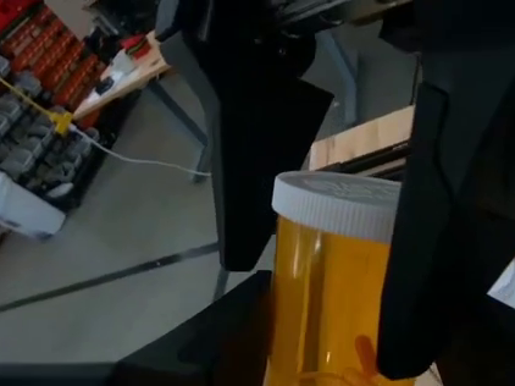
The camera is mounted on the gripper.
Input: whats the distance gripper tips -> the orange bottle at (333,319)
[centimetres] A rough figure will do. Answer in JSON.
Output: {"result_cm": 3}
